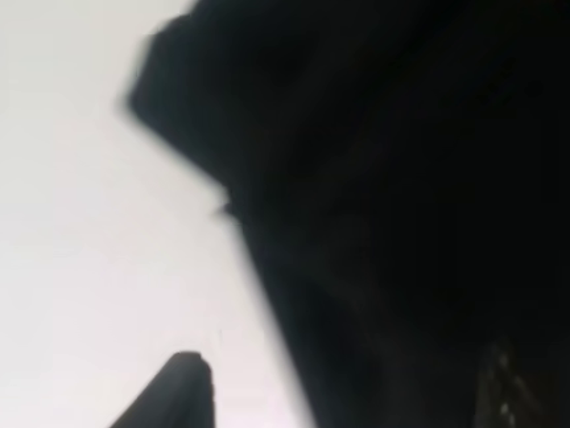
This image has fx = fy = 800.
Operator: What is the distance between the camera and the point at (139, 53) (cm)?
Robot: 24.6 cm
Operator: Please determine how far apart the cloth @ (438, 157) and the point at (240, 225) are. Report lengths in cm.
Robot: 6.3 cm
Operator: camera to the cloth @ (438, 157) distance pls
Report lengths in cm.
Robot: 19.8 cm
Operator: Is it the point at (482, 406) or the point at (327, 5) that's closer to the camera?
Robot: The point at (482, 406)
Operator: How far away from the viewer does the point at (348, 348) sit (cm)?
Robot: 21.3 cm
